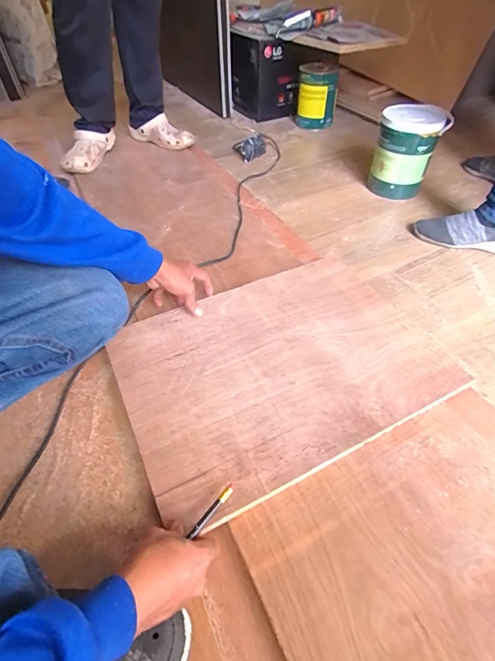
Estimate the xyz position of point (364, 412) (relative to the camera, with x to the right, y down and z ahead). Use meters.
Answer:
(0.186, 0.130, 0.567)

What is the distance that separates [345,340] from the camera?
0.66 m

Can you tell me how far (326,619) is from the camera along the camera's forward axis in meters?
0.41

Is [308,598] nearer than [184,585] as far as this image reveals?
No

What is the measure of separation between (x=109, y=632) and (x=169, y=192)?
3.516ft

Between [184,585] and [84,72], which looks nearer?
[184,585]

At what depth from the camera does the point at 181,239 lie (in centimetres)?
94.1

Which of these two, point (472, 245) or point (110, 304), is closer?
point (110, 304)

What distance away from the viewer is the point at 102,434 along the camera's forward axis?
22.73 inches

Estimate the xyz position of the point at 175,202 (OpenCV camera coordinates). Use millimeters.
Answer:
(-212, -378, 1063)

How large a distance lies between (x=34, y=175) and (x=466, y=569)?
67.2 centimetres

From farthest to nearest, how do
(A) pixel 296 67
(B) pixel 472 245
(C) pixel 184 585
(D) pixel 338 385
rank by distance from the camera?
(A) pixel 296 67 > (B) pixel 472 245 > (D) pixel 338 385 > (C) pixel 184 585

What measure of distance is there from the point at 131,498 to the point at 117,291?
29.3 cm

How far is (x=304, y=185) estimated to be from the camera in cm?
120.1

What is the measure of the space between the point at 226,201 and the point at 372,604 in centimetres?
97.6

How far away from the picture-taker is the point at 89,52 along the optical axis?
40.73 inches

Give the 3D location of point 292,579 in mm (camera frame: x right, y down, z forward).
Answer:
(55, 303, 437)

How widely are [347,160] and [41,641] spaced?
1.47 meters

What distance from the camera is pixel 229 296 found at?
0.76 metres

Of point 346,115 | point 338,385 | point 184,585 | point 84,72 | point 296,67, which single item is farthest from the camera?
point 346,115

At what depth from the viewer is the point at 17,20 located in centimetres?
187.3

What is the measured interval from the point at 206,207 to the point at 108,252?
624 mm

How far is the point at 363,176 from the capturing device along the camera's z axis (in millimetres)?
1236
